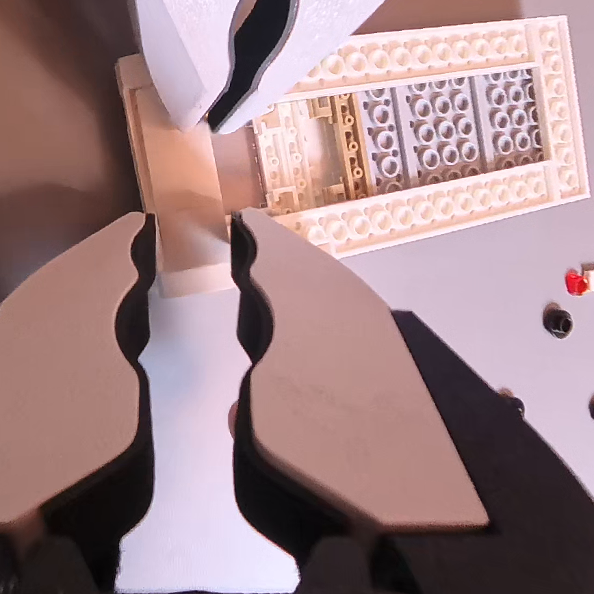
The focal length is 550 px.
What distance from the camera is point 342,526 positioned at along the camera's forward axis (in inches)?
2.71

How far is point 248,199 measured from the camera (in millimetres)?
167

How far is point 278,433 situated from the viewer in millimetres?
76

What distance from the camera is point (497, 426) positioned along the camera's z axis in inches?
3.25

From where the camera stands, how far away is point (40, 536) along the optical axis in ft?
0.201

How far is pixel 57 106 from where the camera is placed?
138 mm
